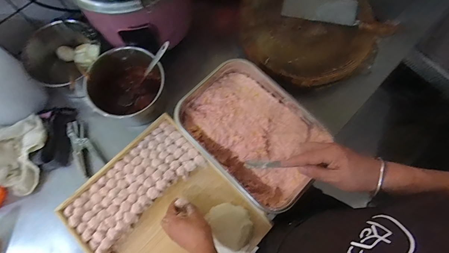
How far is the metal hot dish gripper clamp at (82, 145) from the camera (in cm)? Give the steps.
Edges: (77, 120), (104, 164)
Physical size ≈ 13.9 cm
Apparent size = √((104 - 77)² + (164 - 120)²) = 52 px
Focal length ≈ 260 px
Distance = focal length · physical size / apparent size = 260 · 13.9 / 52 = 69.5 cm
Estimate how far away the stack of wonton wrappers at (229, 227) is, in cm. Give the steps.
Edges: (229, 202), (229, 252)
Physical size ≈ 12.1 cm
Apparent size = 252 - 202 = 50 px
Distance = focal length · physical size / apparent size = 260 · 12.1 / 50 = 62.9 cm
